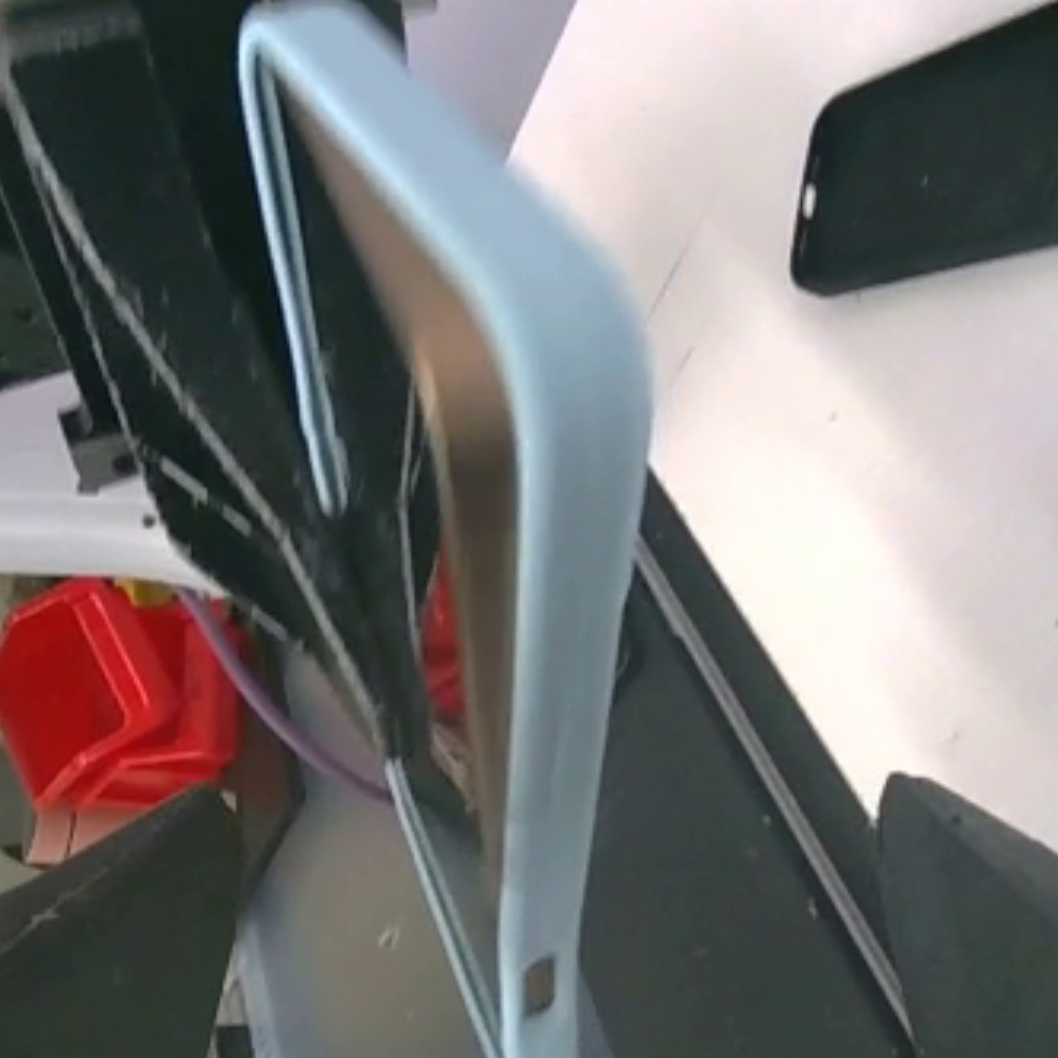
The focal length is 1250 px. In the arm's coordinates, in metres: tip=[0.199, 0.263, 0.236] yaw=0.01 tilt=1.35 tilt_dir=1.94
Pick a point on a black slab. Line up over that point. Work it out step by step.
Black slab: at (1002, 125)
Where the gripper would land: (559, 803)
Offset right in the picture ~ -0.081 m (measured in the arm's xy plane; from this camera angle, the point appears right of the landing spot)
Offset up in the picture ~ 0.245 m
Picture right, in the arm's axes = (cos(yaw), sin(yaw)) = (cos(0.01), sin(0.01)) = (1.000, 0.010)
Picture up, in the arm's axes = (-sin(yaw), cos(yaw)) = (-0.010, 1.000)
Move = offset right * picture right + offset up * picture up = -0.081 * (1.000, 0.010) + 0.245 * (-0.010, 1.000) = (-0.083, 0.244) m
New position = tip + move = (0.199, 0.263) + (-0.083, 0.244) = (0.116, 0.507) m
Length of the move = sqrt((-0.083)**2 + 0.244**2) = 0.258 m
Lined up already (within 0.02 m)? 0.258 >= 0.02, so no
